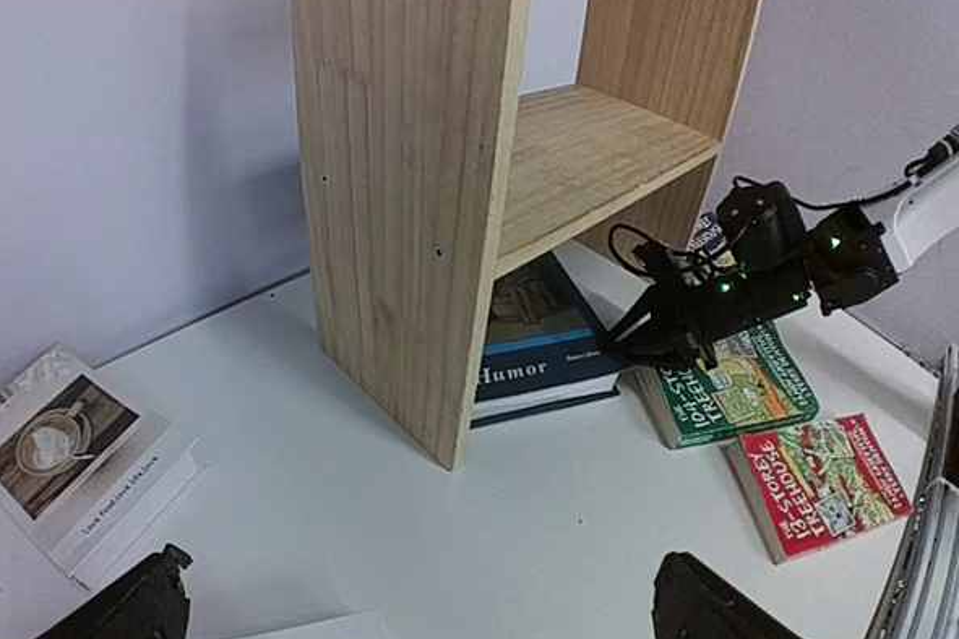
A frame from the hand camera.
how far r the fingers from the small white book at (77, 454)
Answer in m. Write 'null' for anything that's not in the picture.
~0.43 m
